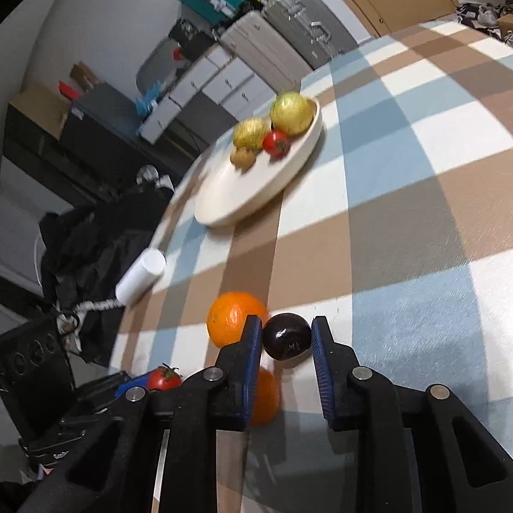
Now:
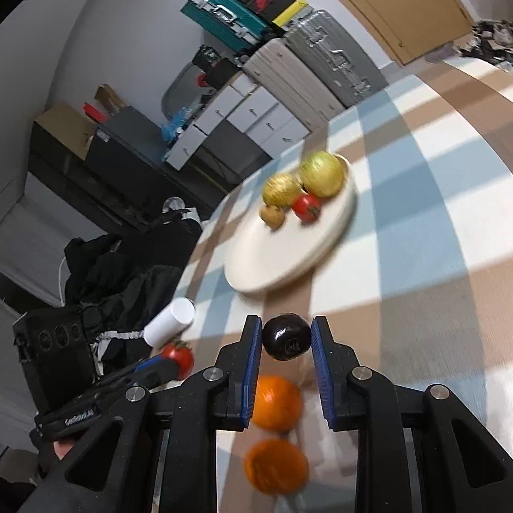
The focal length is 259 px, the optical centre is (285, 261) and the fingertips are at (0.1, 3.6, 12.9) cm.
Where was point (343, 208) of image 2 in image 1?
[311, 139]
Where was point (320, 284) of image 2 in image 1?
[289, 207]
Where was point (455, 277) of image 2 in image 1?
[423, 178]
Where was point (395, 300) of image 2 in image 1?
[363, 207]
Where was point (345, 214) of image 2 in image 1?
[313, 144]
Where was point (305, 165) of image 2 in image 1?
[274, 105]
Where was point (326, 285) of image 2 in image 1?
[295, 207]
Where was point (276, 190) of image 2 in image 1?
[245, 132]
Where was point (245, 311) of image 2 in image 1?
[214, 251]
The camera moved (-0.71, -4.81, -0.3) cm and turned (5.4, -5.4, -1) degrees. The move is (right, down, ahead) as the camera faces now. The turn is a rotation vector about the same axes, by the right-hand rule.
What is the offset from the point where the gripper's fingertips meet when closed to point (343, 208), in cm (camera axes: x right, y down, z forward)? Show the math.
Match in image 1: (311, 139)
Lens distortion: too large to triangulate
Depth by eye ≈ 23.8 cm
Right of the camera ≈ 5.5 cm
Down from the camera ≈ -5.0 cm
Offset = (right, down, depth) − fingertips = (5.5, -5.0, 23.8) − (0.1, 3.6, 12.9) = (5.4, -8.6, 10.9) cm
Between the fingers? no
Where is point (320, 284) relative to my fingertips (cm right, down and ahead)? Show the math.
Match in image 1: (289, 207)
Lens distortion: small
With the camera's turn undone = (289, 207) rotated by (-5.4, 5.4, 1) degrees = (314, 232)
Parallax in y = 232 − 284 = -52 px
Pixels from centre = 232 − 261 = -29 px
Depth = (focal length × move down − pixels from centre × move ahead) ÷ parallax = (259 × (-4.81) − (-29) × (-0.3)) ÷ (-52) = (-1245.79 − 8.7) ÷ (-52) = -1254.49 ÷ (-52) = 24.1 cm
Right of the camera = (x − centre x) × depth ÷ focal length = (320 − 285) × 24.1 ÷ 259 = 3.3 cm
Down from the camera = (y − centre y) × depth ÷ focal length = (284 − 261) × 24.1 ÷ 259 = 2.1 cm
Offset = (right, down, depth) − fingertips = (3.3, 2.1, 24.1) − (0.1, 3.6, 12.9) = (3.2, -1.5, 11.2) cm
Between the fingers? no
